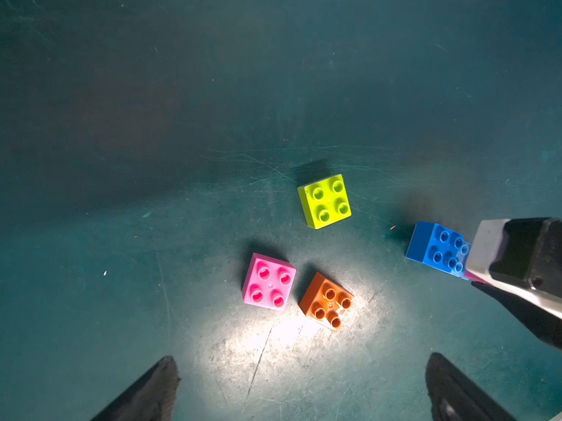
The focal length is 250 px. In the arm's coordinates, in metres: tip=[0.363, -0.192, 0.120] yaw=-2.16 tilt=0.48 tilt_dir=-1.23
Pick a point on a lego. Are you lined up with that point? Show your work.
Lego: at (270, 274)
Spot straight below the gripper: (267, 272)
Gap right in the image ≈ 0.002 m
Gap up in the image ≈ -0.002 m
Image right, in the arm's axes = (cos(yaw), sin(yaw)) = (cos(-2.16), sin(-2.16)) = (-0.556, -0.831)
Image up, in the arm's axes = (-sin(yaw), cos(yaw)) = (0.831, -0.556)
Move = gap right * image right + gap up * image up = 0.002 * (-0.556, -0.831) + (-0.002) * (0.831, -0.556) = (-0.003, -0.001) m
Target = tip + move = (0.363, -0.192) + (-0.003, -0.001) = (0.360, -0.193) m
Distance to move = sqrt((-0.003)^2 + (-0.001)^2) = 0.003 m
Lined up (within 0.02 m)? 0.003 < 0.02, so yes
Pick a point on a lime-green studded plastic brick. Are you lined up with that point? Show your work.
Lime-green studded plastic brick: at (322, 195)
Spot straight below the gripper: (267, 272)
Gap right in the image ≈ 0.041 m
Gap up in the image ≈ 0.050 m
Image right, in the arm's axes = (cos(yaw), sin(yaw)) = (cos(-2.16), sin(-2.16)) = (-0.556, -0.831)
Image up, in the arm's axes = (-sin(yaw), cos(yaw)) = (0.831, -0.556)
Move = gap right * image right + gap up * image up = 0.041 * (-0.556, -0.831) + 0.050 * (0.831, -0.556) = (0.019, -0.062) m
Target = tip + move = (0.363, -0.192) + (0.019, -0.062) = (0.382, -0.254) m
Distance to move = sqrt(0.019^2 + (-0.062)^2) = 0.065 m
Lined up (within 0.02 m)? 0.065 >= 0.02, so no
